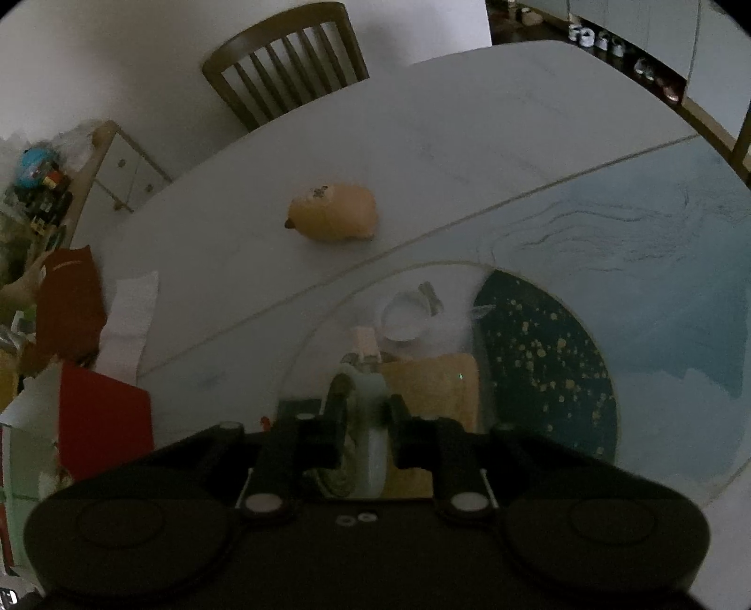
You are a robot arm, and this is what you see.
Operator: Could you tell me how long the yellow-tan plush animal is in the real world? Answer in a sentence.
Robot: The object referred to as the yellow-tan plush animal is roughly 7.2cm long.
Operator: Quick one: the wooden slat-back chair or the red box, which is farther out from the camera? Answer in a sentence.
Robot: For the red box versus the wooden slat-back chair, the deeper object is the wooden slat-back chair.
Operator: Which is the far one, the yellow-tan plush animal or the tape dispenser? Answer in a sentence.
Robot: Of the yellow-tan plush animal and the tape dispenser, the one sitting further away is the yellow-tan plush animal.
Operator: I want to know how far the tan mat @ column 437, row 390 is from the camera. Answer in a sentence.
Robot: The z-distance from the camera to the tan mat is 16.8cm.
